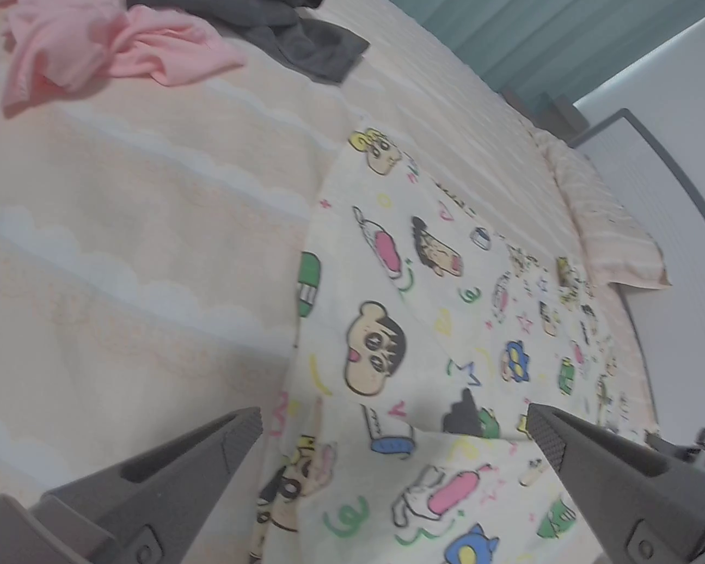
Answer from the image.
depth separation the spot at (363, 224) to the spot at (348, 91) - 7.5 cm
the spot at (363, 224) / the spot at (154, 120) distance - 14.6 cm
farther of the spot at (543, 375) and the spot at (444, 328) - The spot at (543, 375)
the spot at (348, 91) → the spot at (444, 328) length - 24.9 cm
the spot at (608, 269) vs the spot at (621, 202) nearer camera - The spot at (608, 269)
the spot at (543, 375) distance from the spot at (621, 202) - 111.4 cm
